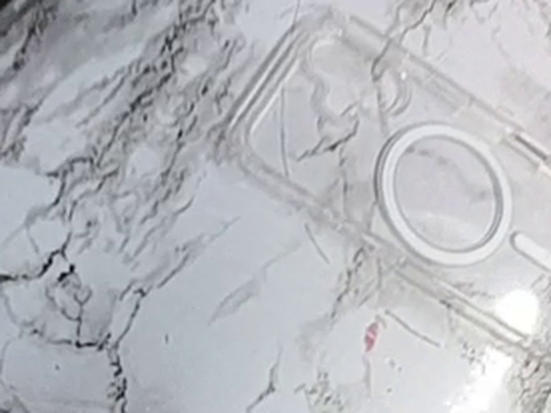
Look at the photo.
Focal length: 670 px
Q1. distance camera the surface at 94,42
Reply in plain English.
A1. The depth is 232 mm.

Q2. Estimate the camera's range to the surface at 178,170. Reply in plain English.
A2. Depth: 223 mm.

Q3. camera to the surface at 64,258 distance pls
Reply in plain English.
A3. The depth is 204 mm.

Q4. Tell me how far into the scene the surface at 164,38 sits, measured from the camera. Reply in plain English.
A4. Around 239 mm.

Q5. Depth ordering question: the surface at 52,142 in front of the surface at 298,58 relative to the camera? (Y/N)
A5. Y

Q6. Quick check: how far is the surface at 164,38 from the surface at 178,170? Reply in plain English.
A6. 52 mm or so.

